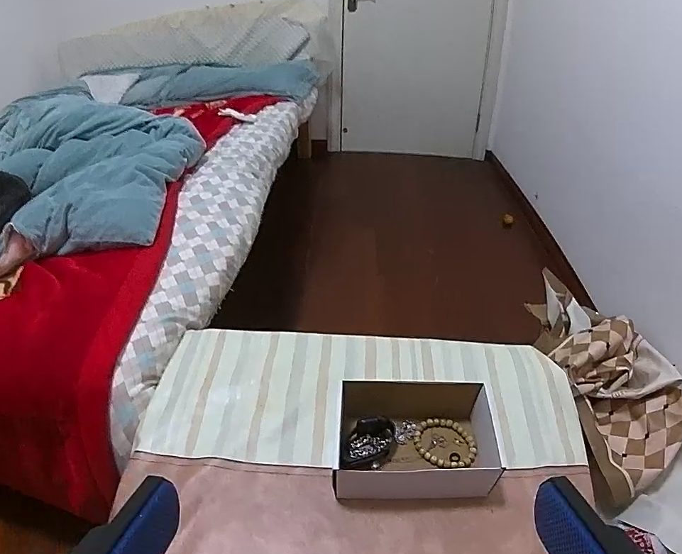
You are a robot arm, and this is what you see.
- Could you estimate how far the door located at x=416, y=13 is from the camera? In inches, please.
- ~77.3 inches.
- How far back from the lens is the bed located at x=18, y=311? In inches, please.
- ~23.6 inches.
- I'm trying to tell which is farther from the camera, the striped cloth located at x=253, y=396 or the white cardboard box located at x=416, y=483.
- The striped cloth.
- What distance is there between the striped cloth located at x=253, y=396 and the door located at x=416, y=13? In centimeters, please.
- ~216.2 centimeters.
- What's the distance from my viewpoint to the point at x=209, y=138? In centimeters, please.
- ~124.2 centimeters.
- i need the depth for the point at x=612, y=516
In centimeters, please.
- ~67.4 centimeters.
